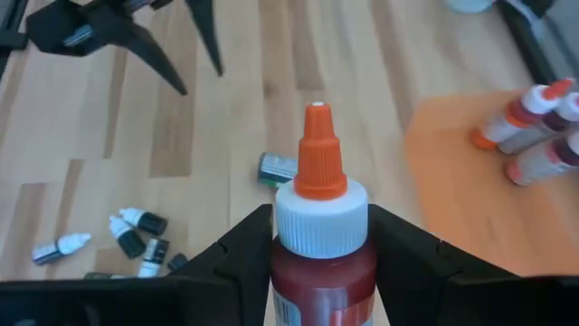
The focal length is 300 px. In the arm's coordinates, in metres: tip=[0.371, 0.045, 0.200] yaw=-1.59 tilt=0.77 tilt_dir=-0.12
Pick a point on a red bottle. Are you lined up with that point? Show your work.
Red bottle: at (318, 249)
Spot straight below the gripper: (318, 215)
Offset right in the picture ~ -0.005 m
Offset up in the picture ~ -0.016 m
Picture right, in the arm's axes = (cos(yaw), sin(yaw)) = (cos(-1.59), sin(-1.59)) = (-0.019, -1.000)
Picture up, in the arm's axes = (-sin(yaw), cos(yaw)) = (1.000, -0.019)
Move = offset right * picture right + offset up * picture up = -0.005 * (-0.019, -1.000) + (-0.016) * (1.000, -0.019) = (-0.016, 0.005) m
New position = tip + move = (0.371, 0.045) + (-0.016, 0.005) = (0.355, 0.050) m
Length of the move = sqrt((-0.016)**2 + 0.005**2) = 0.017 m
Lined up (within 0.02 m)? 0.017 < 0.02, so yes
